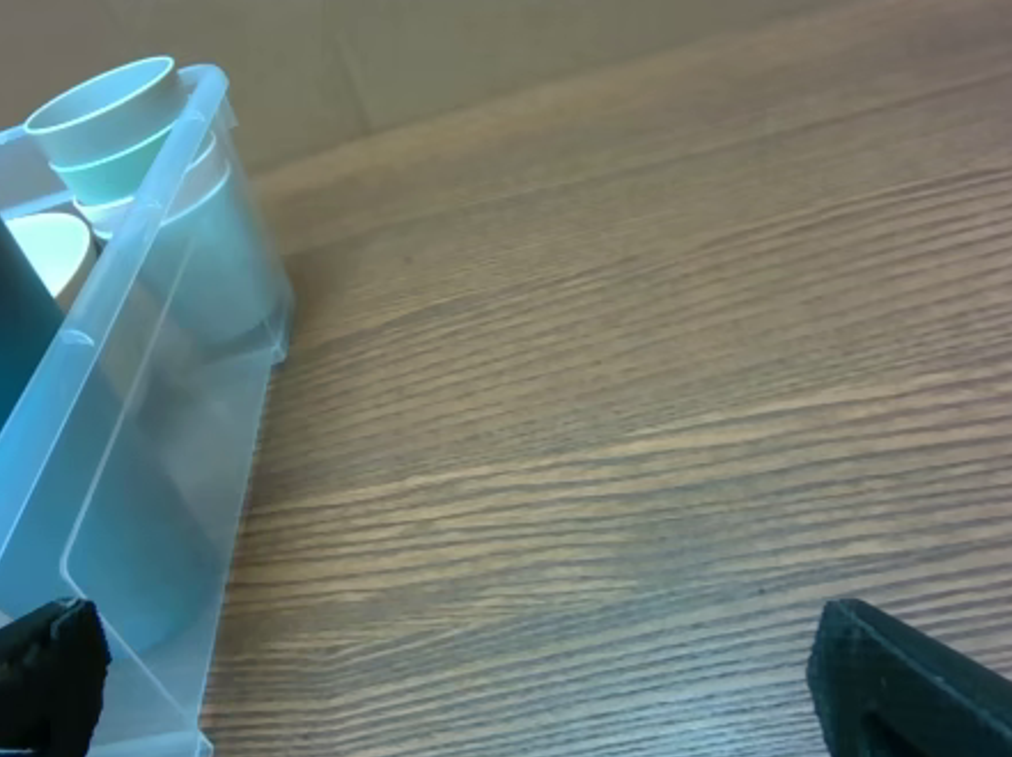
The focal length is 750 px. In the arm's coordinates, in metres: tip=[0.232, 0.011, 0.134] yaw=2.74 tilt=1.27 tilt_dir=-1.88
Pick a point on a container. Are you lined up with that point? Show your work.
Container: pixel (187, 418)
Where the gripper would land if lowered straight down: below the image
Gap right in the image ~ -0.133 m
Gap up in the image ~ 0.155 m
Image right, in the arm's axes = (cos(yaw), sin(yaw)) = (cos(2.74), sin(2.74)) = (-0.920, 0.391)
Image up, in the arm's axes = (-sin(yaw), cos(yaw)) = (-0.391, -0.920)
Move = gap right * image right + gap up * image up = -0.133 * (-0.920, 0.391) + 0.155 * (-0.391, -0.920) = (0.062, -0.195) m
Target = tip + move = (0.232, 0.011) + (0.062, -0.195) = (0.294, -0.184) m
Distance to move = sqrt(0.062**2 + (-0.195)**2) = 0.205 m
Lined up (within 0.02 m)? 0.205 >= 0.02, so no
